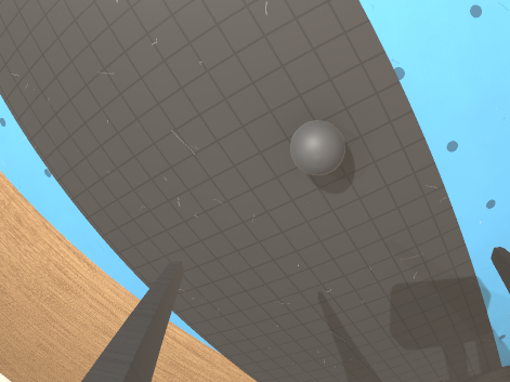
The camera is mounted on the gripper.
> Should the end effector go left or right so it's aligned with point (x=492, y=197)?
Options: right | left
right
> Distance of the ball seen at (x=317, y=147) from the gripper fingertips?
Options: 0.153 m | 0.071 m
0.071 m
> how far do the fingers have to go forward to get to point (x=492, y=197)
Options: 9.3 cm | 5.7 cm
9.3 cm
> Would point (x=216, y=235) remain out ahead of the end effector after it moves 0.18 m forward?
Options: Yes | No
No
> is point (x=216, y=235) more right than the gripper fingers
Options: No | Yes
No
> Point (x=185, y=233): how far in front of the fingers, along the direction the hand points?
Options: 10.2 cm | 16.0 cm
10.2 cm
